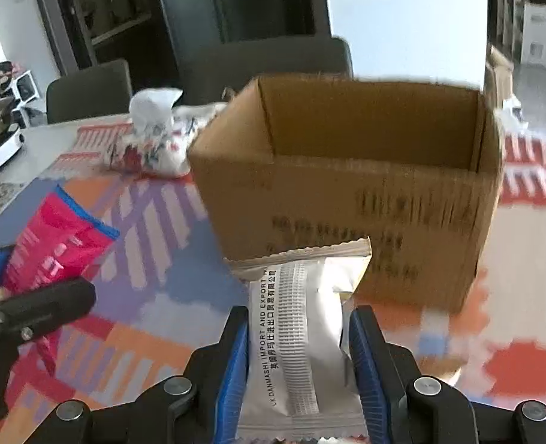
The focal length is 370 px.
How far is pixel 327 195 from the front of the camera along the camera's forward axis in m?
0.252

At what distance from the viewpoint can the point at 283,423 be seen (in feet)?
0.332

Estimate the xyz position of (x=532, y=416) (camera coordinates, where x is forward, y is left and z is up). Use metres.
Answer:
(0.055, -0.054, -0.042)

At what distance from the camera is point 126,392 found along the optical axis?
11.57 inches

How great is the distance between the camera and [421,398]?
67mm

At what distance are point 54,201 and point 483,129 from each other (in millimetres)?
318

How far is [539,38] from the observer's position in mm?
2390

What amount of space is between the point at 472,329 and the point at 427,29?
1.247 meters

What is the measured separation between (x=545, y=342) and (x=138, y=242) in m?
0.464

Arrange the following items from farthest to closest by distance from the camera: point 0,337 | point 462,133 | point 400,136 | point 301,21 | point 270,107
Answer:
1. point 301,21
2. point 270,107
3. point 400,136
4. point 462,133
5. point 0,337

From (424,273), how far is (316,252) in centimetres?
18.2

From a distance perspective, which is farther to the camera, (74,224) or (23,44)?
(23,44)

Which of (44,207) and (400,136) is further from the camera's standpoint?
(400,136)

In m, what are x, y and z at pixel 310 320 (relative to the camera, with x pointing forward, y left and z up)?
(0.107, -0.011, -0.029)

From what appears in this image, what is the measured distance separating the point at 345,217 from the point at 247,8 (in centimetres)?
148.5

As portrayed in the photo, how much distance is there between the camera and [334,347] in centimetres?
10.2

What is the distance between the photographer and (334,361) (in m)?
0.101

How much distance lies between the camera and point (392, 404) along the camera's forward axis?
0.069 m

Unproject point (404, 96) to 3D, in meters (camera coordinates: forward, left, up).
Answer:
(0.320, -0.123, 0.119)

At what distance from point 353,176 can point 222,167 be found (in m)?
0.100

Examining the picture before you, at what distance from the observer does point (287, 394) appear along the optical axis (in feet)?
0.334

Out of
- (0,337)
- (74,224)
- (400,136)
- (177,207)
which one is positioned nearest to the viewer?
(0,337)
